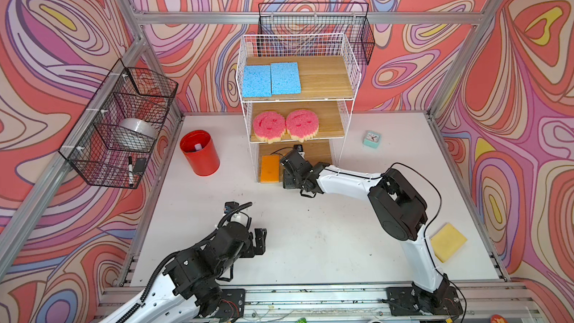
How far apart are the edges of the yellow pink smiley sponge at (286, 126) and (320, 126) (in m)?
0.103
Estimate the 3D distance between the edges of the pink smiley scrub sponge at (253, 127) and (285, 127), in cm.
9.7
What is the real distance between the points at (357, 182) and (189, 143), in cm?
64.5
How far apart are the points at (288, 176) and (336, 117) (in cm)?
25.2
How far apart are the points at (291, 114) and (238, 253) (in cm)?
42.5
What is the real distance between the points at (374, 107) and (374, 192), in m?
0.807
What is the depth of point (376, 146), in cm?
110.9
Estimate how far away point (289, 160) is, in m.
0.777
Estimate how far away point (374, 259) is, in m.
0.831
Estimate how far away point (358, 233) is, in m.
0.878
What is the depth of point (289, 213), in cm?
92.0
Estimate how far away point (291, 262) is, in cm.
82.0
